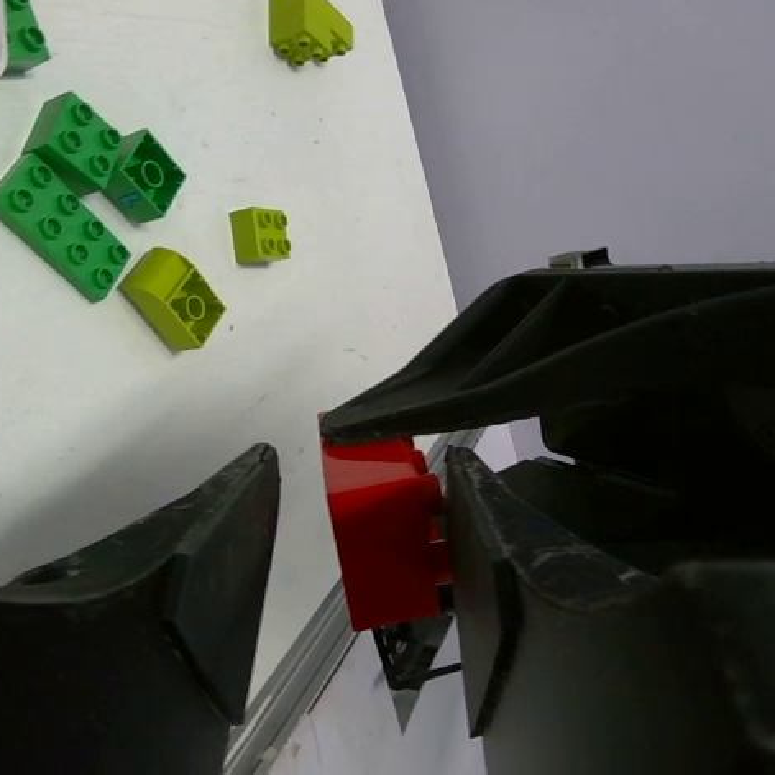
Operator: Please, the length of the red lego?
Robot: Approx. 4.2 centimetres.
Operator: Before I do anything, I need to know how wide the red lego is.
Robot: Approx. 2.3 centimetres.
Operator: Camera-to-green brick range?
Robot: Approx. 26.7 centimetres.
